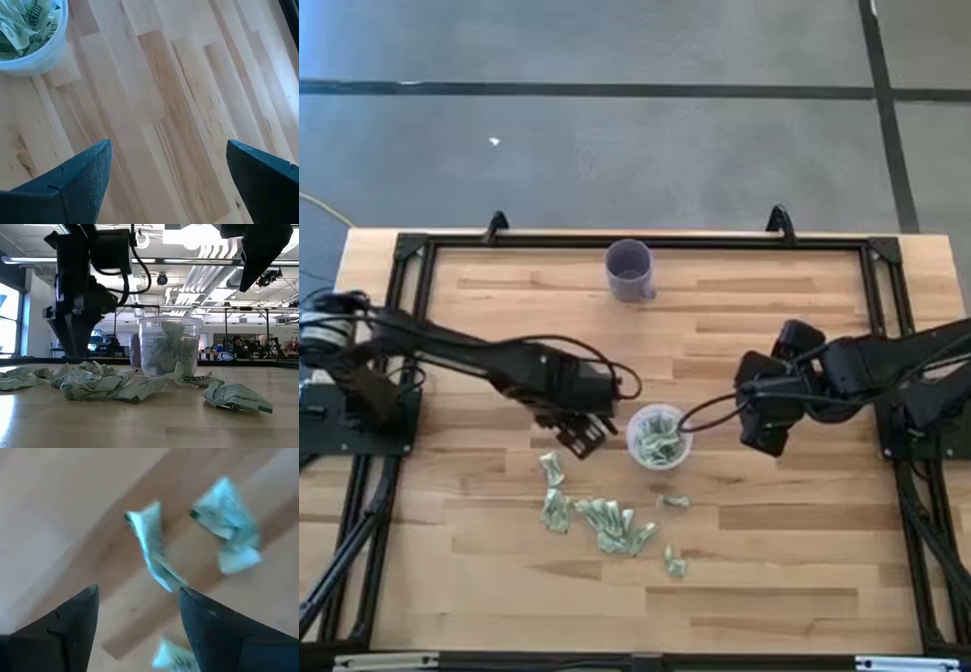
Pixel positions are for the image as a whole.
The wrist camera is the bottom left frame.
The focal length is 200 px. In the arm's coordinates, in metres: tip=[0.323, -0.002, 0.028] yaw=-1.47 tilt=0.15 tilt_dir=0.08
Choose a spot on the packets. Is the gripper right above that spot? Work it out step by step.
Packets: at (156, 553)
Going straight down, the gripper lands at: (138, 581)
Error right in the image ~ 0.009 m
Error up in the image ~ 0.021 m
Image right, in the arm's axes = (cos(yaw), sin(yaw)) = (cos(-1.47), sin(-1.47)) = (0.101, -0.995)
Image up, in the arm's axes = (-sin(yaw), cos(yaw)) = (0.995, 0.101)
Move = error right * image right + error up * image up = 0.009 * (0.101, -0.995) + 0.021 * (0.995, 0.101) = (0.022, -0.007) m
Goal = tip + move = (0.323, -0.002) + (0.022, -0.007) = (0.345, -0.009) m
Length of the move = sqrt(0.022**2 + (-0.007)**2) = 0.023 m
Lined up (within 0.02 m)? 0.023 >= 0.02, so no
